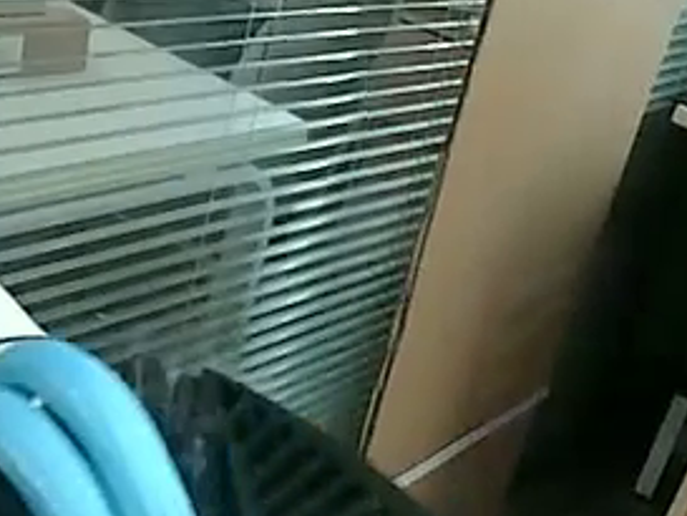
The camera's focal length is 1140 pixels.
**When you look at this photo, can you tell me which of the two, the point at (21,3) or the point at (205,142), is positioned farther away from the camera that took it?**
The point at (205,142) lies farther out.

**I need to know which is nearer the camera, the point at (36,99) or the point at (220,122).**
Looks like the point at (36,99).

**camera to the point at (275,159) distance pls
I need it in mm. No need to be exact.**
The camera is 1067 millimeters from the point at (275,159).

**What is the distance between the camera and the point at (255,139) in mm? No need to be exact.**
Approximately 1035 millimeters.

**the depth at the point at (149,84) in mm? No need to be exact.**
913 millimeters.

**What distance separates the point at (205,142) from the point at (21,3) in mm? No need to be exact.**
Around 246 millimeters, point to point.

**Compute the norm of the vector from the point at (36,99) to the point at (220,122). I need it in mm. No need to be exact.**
202 millimeters

